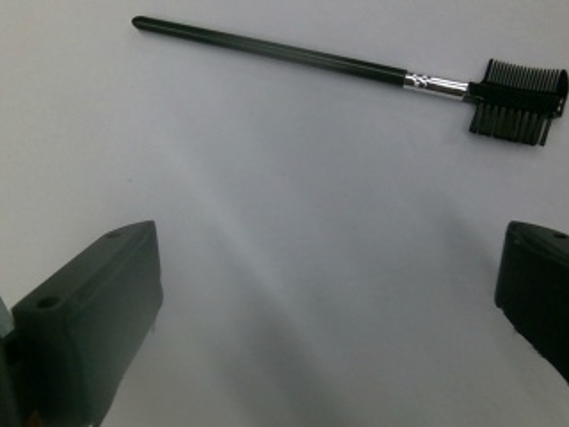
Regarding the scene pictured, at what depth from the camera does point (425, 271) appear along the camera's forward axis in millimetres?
140

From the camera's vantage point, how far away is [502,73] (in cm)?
12.5

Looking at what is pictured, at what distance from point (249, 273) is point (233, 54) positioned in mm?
89

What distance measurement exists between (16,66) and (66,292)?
6.89 inches

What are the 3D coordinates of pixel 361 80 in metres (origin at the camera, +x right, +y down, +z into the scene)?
(0.028, -0.048, 0.140)

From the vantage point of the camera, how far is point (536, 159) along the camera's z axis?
0.12m

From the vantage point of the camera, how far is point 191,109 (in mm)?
162

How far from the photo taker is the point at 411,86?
134mm

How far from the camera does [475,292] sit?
0.14 metres

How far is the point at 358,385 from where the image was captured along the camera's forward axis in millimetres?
152

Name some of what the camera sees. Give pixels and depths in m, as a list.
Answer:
- brush [361, 68]: 0.137 m

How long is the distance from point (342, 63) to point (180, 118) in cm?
7.1

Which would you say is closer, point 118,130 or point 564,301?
point 564,301

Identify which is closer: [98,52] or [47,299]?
[47,299]

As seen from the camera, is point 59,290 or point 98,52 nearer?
point 59,290

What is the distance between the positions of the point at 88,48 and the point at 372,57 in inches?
5.00

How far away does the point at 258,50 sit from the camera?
149 mm

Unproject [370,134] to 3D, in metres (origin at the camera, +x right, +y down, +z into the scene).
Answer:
(0.032, -0.029, 0.141)
